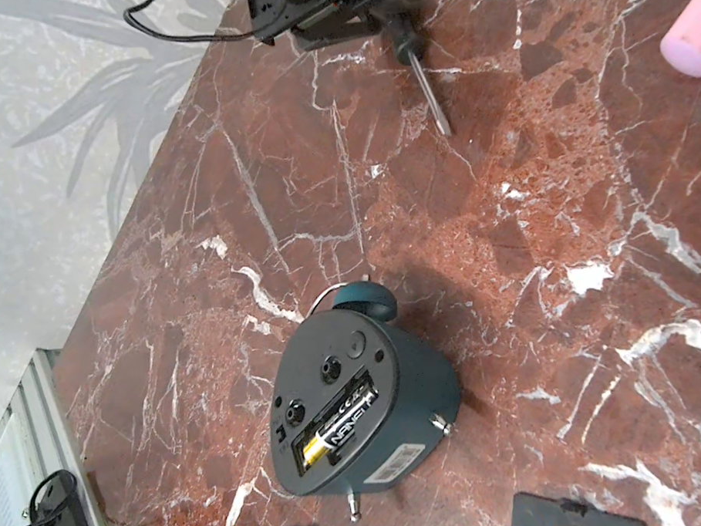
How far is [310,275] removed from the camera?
0.380 m

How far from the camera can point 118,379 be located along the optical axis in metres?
0.543

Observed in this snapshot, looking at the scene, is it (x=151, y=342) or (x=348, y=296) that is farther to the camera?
(x=151, y=342)

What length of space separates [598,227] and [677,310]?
52 millimetres

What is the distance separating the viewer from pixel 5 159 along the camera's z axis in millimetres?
637

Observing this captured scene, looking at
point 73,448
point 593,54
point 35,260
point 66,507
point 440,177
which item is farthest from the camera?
point 35,260

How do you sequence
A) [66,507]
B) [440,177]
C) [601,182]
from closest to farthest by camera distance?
[601,182] < [440,177] < [66,507]

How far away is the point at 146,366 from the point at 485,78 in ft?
1.255

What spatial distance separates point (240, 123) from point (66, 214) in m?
0.288

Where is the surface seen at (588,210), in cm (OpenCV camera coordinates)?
(11.7, -2.4, 24.0)

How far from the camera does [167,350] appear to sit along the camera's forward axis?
490 millimetres

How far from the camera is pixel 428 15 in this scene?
0.370 m

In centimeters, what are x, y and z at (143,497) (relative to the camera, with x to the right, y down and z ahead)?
(-15.9, 17.3, 44.8)

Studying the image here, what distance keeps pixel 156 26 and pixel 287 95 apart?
0.288 meters

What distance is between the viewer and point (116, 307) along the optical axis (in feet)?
1.958

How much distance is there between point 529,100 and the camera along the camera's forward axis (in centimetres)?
28.3

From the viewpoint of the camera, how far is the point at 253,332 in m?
0.409

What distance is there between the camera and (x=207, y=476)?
1.299ft

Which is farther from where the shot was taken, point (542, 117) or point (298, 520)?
point (298, 520)

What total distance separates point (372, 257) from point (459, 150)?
0.276ft

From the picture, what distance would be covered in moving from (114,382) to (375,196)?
34.1cm

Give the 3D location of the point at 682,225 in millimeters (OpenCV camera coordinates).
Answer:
(145, -15, 206)

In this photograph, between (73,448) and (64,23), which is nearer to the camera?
(73,448)
